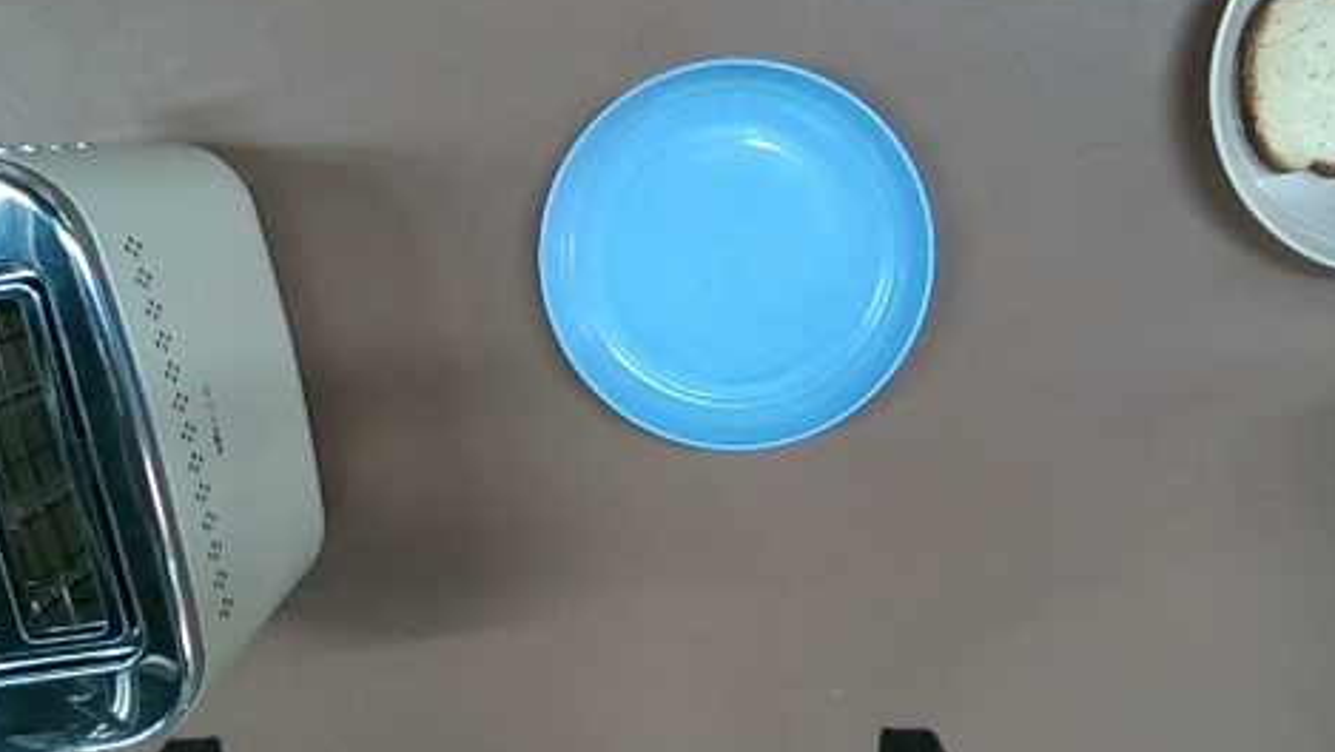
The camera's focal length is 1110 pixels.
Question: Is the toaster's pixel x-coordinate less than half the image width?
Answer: Yes

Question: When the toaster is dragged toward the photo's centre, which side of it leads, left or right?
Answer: Right

